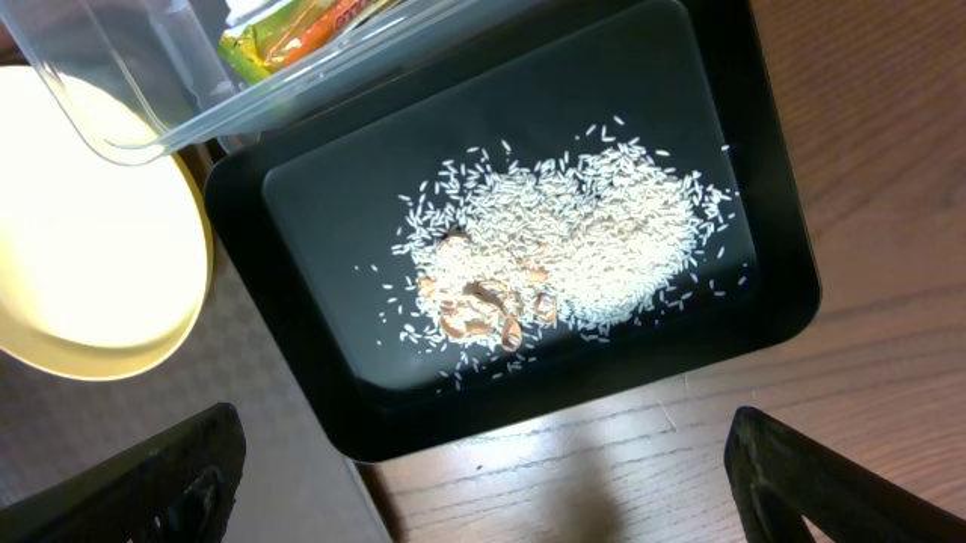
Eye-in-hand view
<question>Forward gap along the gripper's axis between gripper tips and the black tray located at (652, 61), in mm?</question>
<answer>~194 millimeters</answer>
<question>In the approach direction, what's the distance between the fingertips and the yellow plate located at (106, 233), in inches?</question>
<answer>~8.2 inches</answer>
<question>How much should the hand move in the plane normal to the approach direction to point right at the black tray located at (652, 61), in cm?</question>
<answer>8.6 centimeters to the right, 6.5 centimeters up</answer>
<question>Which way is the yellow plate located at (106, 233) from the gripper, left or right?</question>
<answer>left</answer>
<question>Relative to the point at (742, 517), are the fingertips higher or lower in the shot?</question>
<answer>higher</answer>
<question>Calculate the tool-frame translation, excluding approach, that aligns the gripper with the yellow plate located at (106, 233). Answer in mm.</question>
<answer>231 millimeters to the left, 33 millimeters down</answer>
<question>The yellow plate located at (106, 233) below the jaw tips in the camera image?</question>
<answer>no</answer>
